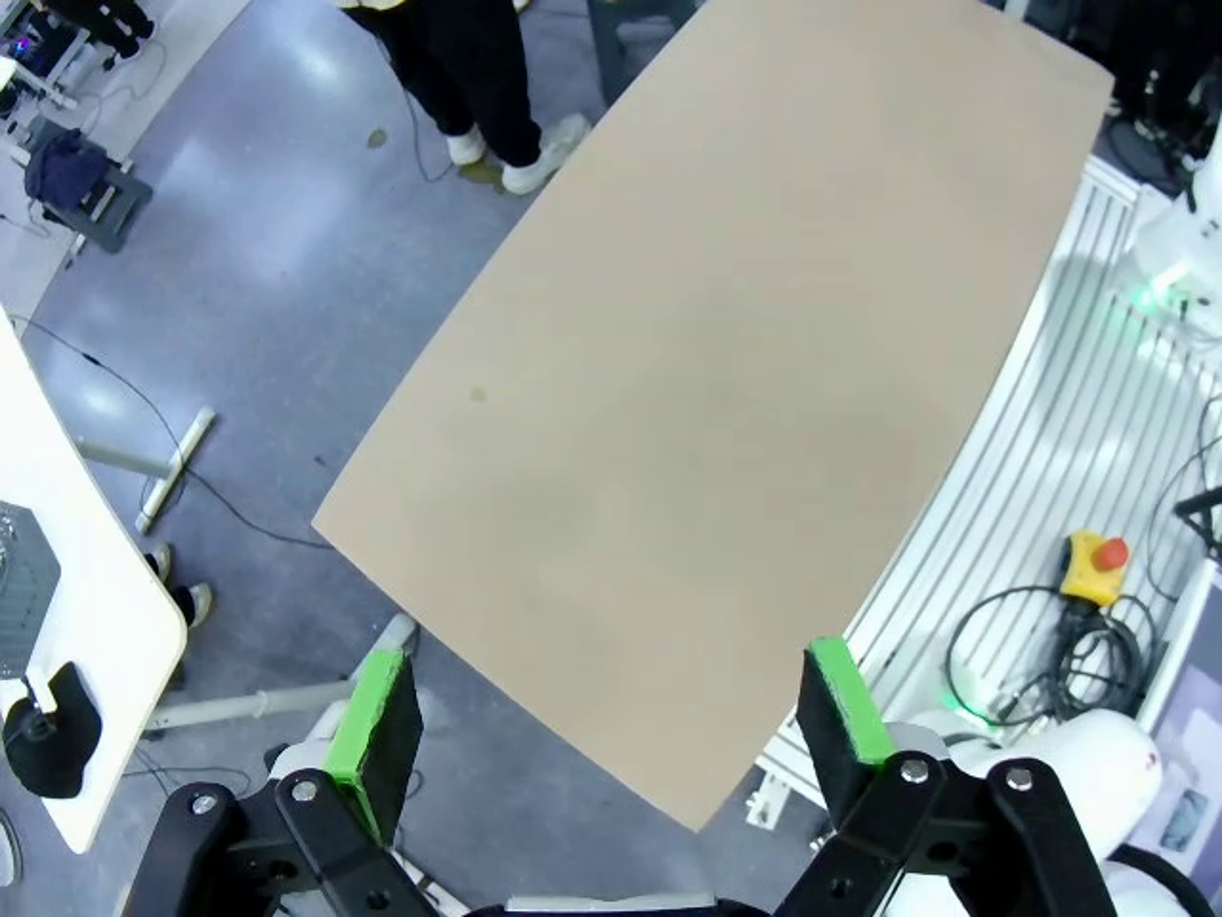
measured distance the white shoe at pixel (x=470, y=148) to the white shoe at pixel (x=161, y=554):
158.2 cm.
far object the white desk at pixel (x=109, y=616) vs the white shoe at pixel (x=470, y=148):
The white shoe.
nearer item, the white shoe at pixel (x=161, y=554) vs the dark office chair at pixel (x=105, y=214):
The white shoe.
